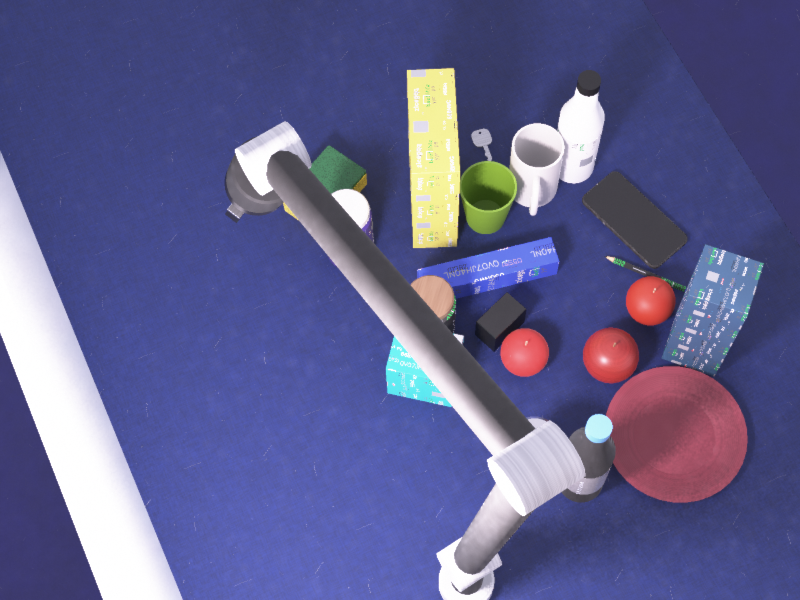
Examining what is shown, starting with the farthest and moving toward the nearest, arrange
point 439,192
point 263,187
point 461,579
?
point 439,192
point 461,579
point 263,187

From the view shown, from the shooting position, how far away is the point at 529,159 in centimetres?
205.3

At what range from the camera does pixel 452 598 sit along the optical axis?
179.6cm

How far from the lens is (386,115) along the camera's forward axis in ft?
6.905

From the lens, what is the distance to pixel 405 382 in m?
1.881

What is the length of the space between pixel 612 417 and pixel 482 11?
2.187 feet

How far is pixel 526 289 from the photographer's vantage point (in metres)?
1.994

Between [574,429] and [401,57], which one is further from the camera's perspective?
[401,57]

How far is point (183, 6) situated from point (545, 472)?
1293mm

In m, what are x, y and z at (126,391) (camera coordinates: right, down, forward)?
(-0.370, 0.124, 1.946)

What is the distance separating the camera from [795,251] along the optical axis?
200.9 cm

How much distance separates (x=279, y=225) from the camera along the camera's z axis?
6.689ft

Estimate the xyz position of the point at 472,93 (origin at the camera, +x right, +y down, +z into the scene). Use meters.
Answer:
(0.107, -0.304, 2.117)

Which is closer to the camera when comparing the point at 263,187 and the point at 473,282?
the point at 263,187

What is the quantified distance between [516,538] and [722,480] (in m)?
0.279

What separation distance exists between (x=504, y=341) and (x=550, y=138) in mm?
293

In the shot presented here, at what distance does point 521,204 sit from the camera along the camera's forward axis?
6.705ft
